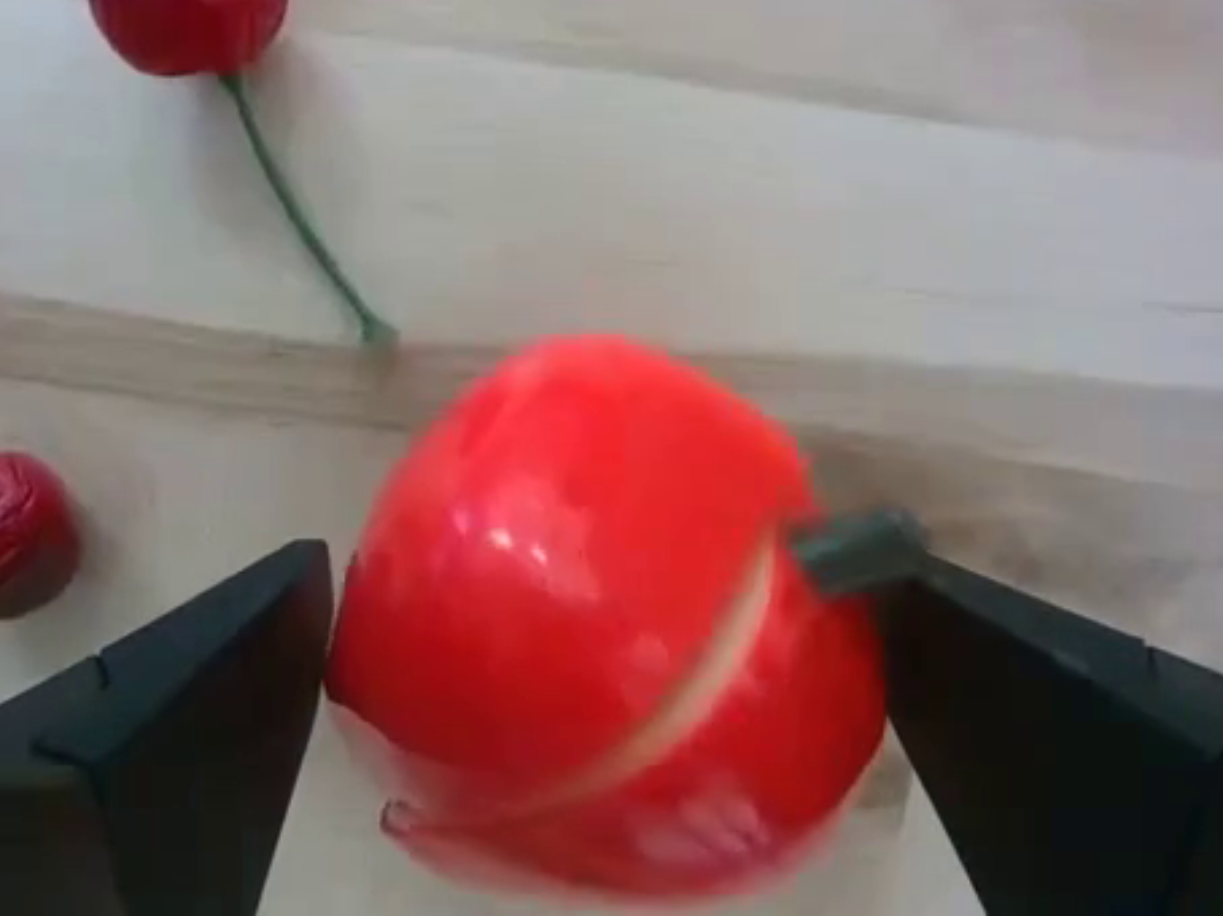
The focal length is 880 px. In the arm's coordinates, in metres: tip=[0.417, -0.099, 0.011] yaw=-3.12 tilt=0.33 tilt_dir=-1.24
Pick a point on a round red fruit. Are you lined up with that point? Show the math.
Round red fruit: at (593, 620)
Going straight down, the gripper lands at: (620, 574)
Offset right in the picture ≈ -0.002 m
Offset up in the picture ≈ 0.002 m
Picture right, in the arm's axes = (cos(yaw), sin(yaw)) = (cos(-3.12), sin(-3.12)) = (-1.000, -0.022)
Picture up, in the arm's axes = (-sin(yaw), cos(yaw)) = (0.022, -1.000)
Move = offset right * picture right + offset up * picture up = -0.002 * (-1.000, -0.022) + 0.002 * (0.022, -1.000) = (0.002, -0.002) m
New position = tip + move = (0.417, -0.099) + (0.002, -0.002) = (0.419, -0.101) m
Length of the move = sqrt(0.002^2 + (-0.002)^2) = 0.003 m
Lined up (within 0.02 m)? 0.003 < 0.02, so yes
